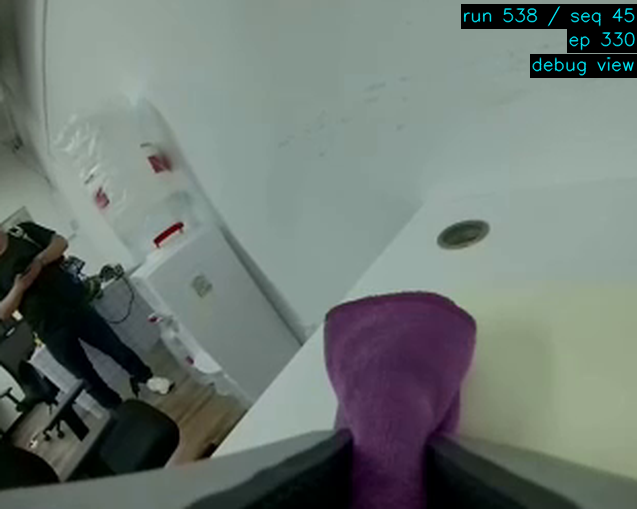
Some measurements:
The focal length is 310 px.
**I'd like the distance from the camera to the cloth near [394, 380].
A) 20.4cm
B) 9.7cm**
B)

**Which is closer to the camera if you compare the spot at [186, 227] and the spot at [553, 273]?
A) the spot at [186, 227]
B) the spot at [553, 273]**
B)

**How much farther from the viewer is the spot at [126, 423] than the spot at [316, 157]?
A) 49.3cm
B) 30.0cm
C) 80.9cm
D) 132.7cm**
B)

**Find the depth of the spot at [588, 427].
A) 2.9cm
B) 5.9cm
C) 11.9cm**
C)

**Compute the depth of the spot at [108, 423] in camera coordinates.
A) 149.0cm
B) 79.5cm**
B)

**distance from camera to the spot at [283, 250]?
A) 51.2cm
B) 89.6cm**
B)

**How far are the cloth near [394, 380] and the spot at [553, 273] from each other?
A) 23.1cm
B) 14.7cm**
A)

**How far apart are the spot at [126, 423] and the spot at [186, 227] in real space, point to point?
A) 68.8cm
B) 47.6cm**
A)

